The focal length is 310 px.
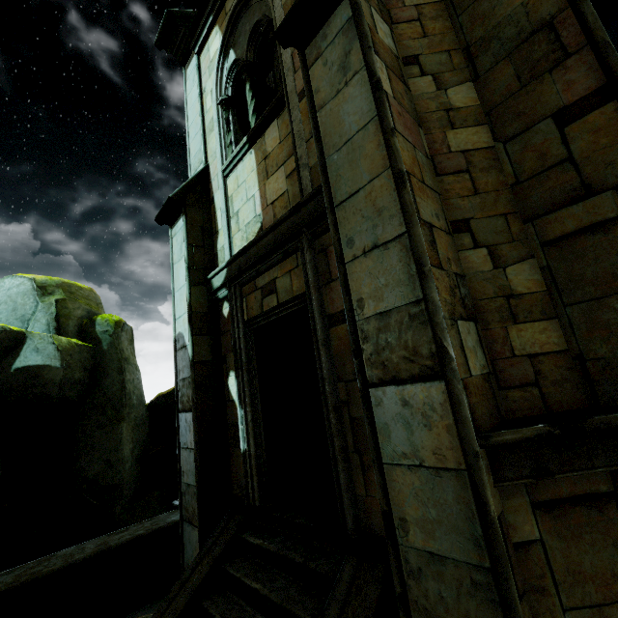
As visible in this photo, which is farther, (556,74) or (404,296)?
(556,74)

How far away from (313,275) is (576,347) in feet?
8.21

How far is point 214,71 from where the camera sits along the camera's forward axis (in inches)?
252

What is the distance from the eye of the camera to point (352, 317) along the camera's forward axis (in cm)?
263

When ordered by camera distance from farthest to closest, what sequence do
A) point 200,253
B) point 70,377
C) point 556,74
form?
point 70,377 → point 200,253 → point 556,74

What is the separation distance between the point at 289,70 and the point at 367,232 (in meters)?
3.41

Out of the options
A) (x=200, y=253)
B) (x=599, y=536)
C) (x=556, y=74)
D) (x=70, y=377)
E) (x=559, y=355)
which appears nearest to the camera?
(x=599, y=536)

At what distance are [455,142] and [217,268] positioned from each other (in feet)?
12.6

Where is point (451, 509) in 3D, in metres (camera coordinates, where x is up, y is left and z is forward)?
(-1.28, -0.91, 1.97)

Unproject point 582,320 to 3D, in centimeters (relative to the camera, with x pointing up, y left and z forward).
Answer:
(-9, -221, 249)

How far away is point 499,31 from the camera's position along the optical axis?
10.1ft

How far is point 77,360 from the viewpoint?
23.6ft

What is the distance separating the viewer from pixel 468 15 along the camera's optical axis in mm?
3332

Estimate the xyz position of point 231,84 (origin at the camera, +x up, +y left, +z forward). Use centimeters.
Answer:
(448, 155, 616)

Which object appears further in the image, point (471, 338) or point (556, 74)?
point (556, 74)

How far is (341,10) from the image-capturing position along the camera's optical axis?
9.90ft

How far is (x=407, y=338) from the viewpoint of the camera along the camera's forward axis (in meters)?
2.27

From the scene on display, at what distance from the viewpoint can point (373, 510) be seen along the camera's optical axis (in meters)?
2.98

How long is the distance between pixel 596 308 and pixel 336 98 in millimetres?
2905

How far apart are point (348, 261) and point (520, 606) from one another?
2498 mm

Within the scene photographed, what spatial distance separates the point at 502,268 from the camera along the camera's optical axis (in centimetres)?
274

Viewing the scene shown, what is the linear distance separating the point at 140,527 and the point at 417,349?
5839 millimetres

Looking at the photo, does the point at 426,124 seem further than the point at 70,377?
No
